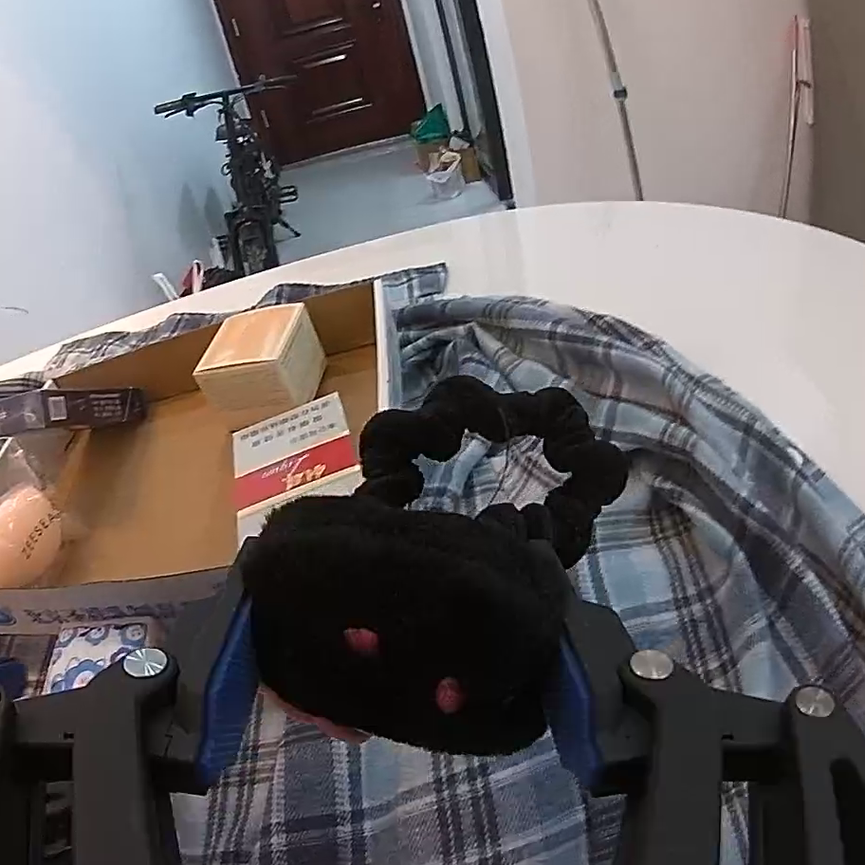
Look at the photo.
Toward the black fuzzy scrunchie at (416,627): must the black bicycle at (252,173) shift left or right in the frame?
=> right
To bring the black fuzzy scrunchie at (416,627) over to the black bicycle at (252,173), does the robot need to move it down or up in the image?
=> up
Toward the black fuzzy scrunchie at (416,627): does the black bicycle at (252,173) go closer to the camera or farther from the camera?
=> closer
